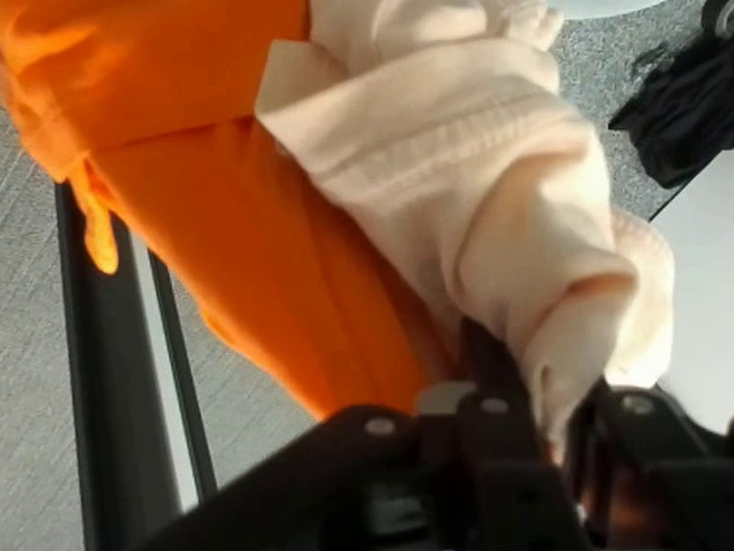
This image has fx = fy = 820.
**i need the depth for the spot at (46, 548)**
The camera is 214.7 centimeters from the spot at (46, 548).

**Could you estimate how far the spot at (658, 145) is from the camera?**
Somewhere near 176.2 centimeters.

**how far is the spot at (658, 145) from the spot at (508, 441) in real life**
My estimate is 178.2 centimeters.

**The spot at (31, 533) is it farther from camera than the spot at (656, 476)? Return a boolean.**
True

